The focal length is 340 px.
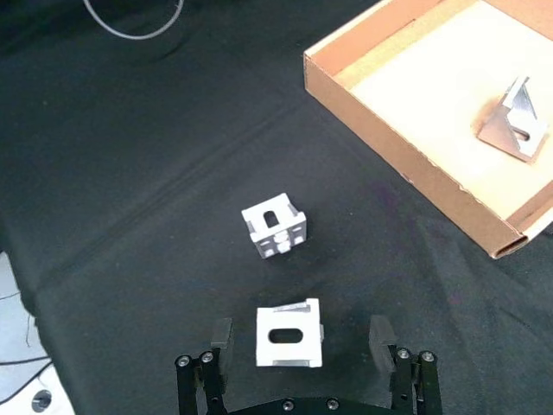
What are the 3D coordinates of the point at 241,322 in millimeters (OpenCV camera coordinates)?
(-23, 75, 225)

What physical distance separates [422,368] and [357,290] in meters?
0.10

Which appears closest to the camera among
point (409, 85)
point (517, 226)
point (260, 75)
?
point (517, 226)

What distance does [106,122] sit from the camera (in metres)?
0.30

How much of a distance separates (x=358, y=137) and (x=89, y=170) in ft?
0.74

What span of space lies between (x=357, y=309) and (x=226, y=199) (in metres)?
0.12

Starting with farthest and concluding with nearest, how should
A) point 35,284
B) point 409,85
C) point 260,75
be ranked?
1. point 260,75
2. point 409,85
3. point 35,284

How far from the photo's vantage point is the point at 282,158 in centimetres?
27.3

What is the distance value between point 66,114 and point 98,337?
0.20m

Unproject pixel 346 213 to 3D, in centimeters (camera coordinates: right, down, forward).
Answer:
(5.2, 0.4, 24.9)

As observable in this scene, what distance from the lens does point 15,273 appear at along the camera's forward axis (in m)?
0.25

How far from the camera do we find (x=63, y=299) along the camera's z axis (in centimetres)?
24.1

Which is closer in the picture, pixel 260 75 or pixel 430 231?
pixel 430 231

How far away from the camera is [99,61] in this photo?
0.33 meters

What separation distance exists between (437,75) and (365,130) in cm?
9.5

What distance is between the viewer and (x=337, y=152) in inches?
10.65

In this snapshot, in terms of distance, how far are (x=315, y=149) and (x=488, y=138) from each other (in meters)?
0.13

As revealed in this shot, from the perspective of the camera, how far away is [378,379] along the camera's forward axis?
0.21 metres

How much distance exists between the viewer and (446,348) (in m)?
0.21

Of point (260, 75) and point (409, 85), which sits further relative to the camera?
point (260, 75)

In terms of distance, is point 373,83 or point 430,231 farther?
point 373,83

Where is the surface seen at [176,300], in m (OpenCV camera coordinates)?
(-0.068, 0.064, 0.234)

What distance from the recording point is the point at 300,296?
22.9 cm
